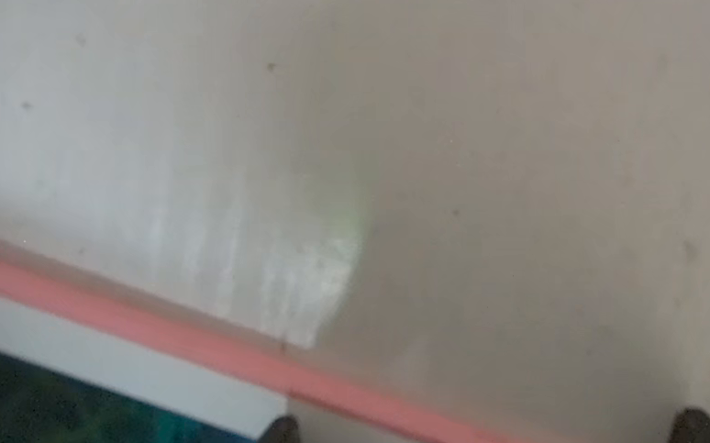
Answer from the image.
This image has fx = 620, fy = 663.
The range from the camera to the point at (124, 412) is 12.0 centimeters.
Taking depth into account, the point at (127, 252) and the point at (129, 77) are 2.8 centimeters apart.
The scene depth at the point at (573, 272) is 9.8 centimeters.
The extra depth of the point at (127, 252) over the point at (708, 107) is 3.0 centimeters.
